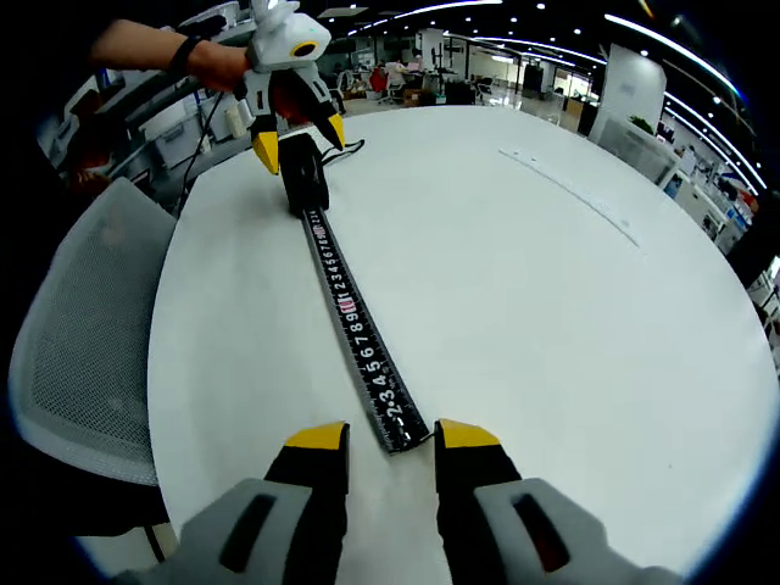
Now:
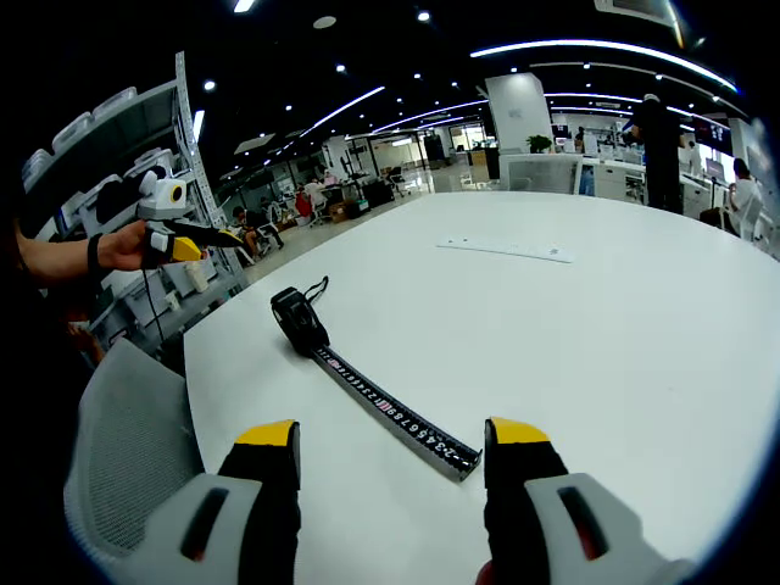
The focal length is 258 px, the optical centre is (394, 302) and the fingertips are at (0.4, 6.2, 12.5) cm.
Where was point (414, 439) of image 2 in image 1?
[359, 369]
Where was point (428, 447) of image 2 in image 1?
[370, 390]
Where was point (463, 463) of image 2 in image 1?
[404, 436]
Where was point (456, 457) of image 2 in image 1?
[400, 421]
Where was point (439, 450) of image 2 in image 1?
[383, 400]
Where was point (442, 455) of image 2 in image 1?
[383, 411]
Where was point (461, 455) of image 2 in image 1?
[407, 421]
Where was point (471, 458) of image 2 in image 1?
[416, 434]
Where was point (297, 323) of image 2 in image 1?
[297, 173]
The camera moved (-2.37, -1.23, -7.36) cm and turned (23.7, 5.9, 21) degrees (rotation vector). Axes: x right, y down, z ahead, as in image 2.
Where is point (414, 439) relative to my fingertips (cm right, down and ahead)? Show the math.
In image 1: (359, 369)
Lens distortion: too large to triangulate
Depth ~ 18.7 cm
Right of the camera ~ 1.6 cm
Down from the camera ~ 11.1 cm
From the fingertips = (right, down, depth) - fingertips = (1.6, 11.1, 18.7) - (0.4, 6.2, 12.5) = (1.2, 4.9, 6.2) cm
Between the fingers? no
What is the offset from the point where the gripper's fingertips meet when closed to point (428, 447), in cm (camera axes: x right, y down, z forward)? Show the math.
In image 1: (370, 390)
Lens distortion: too large to triangulate
Depth ~ 17.8 cm
Right of the camera ~ 2.6 cm
Down from the camera ~ 11.4 cm
From the fingertips = (right, down, depth) - fingertips = (2.6, 11.4, 17.8) - (0.4, 6.2, 12.5) = (2.2, 5.2, 5.3) cm
Between the fingers? no
